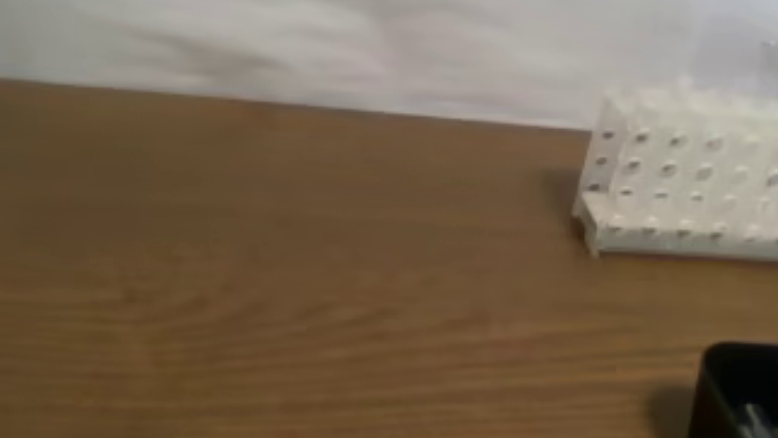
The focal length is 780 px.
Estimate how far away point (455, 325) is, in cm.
40.9
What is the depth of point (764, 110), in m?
0.478
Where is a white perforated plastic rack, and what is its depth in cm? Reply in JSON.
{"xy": [726, 175], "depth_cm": 46.3}
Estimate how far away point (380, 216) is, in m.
0.496
